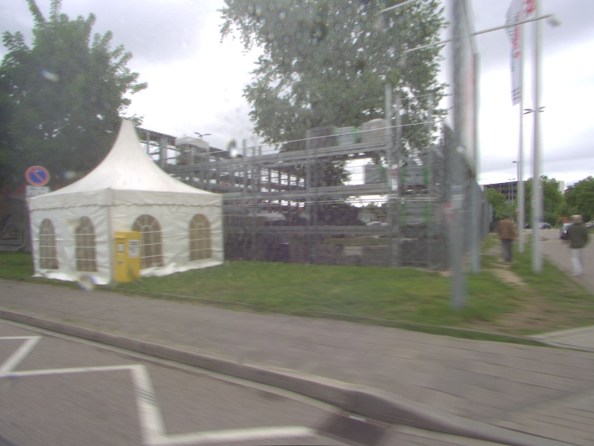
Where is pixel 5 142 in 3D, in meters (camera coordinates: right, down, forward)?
(-10.92, -2.89, 13.66)

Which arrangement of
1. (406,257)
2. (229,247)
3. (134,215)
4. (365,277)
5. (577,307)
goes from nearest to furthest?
1. (577,307)
2. (365,277)
3. (134,215)
4. (406,257)
5. (229,247)

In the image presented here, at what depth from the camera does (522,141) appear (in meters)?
16.5

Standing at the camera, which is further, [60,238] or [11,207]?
[11,207]

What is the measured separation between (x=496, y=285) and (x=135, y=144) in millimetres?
10815

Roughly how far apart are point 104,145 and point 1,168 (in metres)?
3.49

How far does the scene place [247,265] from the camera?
37.6ft

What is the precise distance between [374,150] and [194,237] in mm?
6948

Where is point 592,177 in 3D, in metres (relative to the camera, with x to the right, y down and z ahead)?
(41.68, -6.18, 51.75)

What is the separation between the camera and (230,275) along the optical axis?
31.7 ft

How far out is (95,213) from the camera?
9.32 meters

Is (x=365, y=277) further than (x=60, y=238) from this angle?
No

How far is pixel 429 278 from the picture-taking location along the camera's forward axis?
9063 mm

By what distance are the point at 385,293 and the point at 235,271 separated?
4871 mm

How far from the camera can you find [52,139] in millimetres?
13470

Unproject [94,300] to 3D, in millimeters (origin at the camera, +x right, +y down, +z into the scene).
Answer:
(-4303, 1583, 7688)

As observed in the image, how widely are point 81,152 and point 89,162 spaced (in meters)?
0.54

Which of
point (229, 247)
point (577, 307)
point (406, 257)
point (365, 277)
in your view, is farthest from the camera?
point (229, 247)

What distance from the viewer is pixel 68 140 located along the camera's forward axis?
44.7 ft

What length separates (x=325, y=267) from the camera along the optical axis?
10725mm

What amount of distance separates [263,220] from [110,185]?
541cm

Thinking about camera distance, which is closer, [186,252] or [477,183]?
[477,183]

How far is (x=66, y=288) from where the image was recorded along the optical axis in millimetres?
9126
